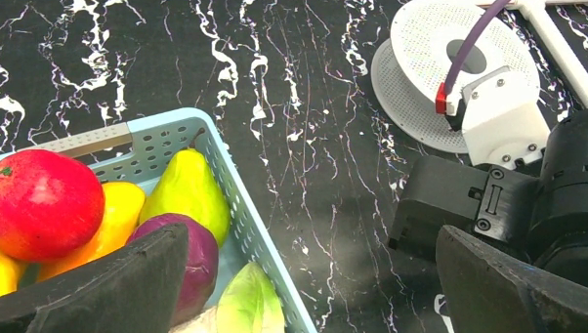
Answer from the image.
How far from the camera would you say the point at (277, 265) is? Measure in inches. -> 12.4 inches.
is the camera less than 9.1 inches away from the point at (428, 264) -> No.
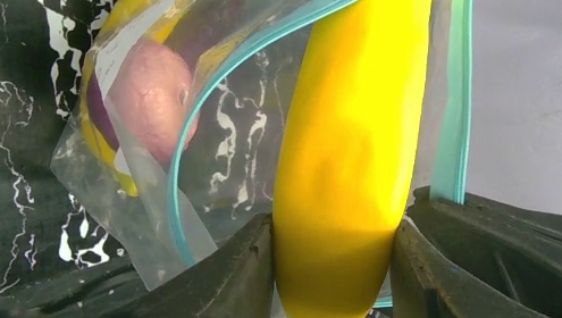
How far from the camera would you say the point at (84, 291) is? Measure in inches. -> 16.1 inches.
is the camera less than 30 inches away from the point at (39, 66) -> Yes.
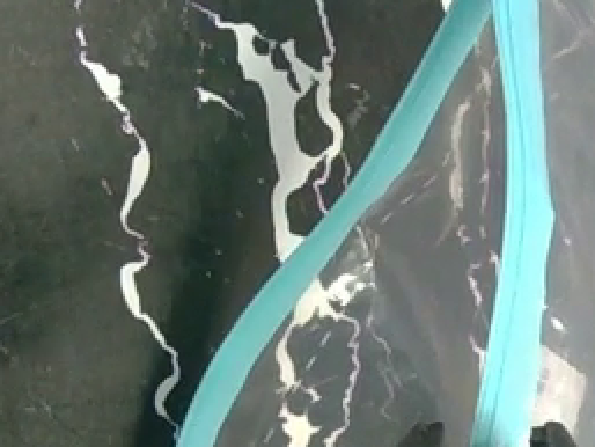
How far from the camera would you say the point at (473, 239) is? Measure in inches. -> 9.8 inches.
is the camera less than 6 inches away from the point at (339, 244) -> No.
